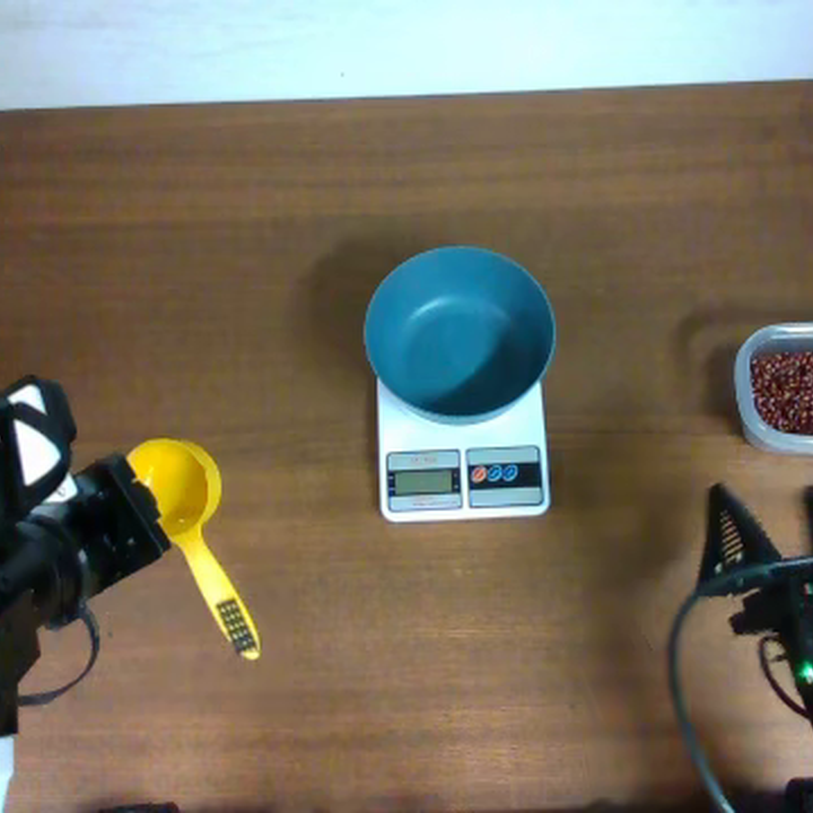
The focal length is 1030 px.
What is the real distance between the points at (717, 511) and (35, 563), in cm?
45.6
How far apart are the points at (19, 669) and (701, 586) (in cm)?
45.6
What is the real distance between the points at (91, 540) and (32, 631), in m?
0.100
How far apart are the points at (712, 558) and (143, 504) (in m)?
0.394
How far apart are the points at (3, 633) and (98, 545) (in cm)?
13.5
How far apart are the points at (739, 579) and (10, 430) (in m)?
0.463
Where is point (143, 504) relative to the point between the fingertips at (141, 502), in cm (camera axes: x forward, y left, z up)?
-1.1, -0.5, 0.0
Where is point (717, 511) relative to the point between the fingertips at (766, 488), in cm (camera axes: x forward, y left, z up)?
-3.0, 4.5, -1.4
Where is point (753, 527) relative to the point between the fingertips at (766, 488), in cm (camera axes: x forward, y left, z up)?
-6.2, 2.9, -2.1
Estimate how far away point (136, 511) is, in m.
0.590
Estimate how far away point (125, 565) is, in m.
0.597
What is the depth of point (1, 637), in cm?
44.7
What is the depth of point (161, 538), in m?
0.599
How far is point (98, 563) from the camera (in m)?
0.582
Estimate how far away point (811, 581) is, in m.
0.686
